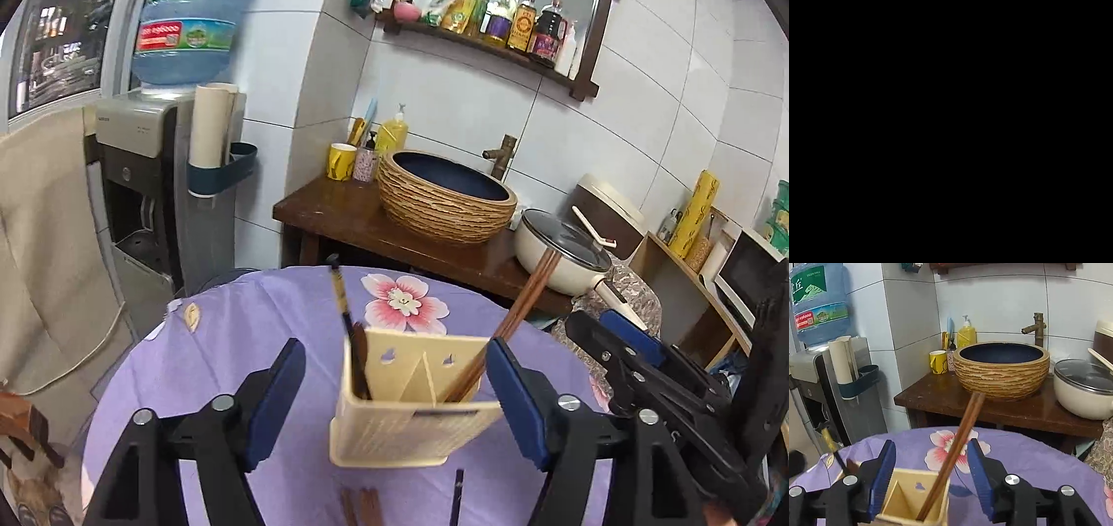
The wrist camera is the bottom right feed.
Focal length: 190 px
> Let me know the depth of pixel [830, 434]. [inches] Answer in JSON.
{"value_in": 32.1}
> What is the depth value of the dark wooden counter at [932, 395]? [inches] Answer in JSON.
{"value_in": 29.8}
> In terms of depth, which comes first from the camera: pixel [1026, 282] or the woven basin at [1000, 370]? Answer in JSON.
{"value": "woven basin at [1000, 370]"}
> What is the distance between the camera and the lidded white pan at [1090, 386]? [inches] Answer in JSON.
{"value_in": 17.3}
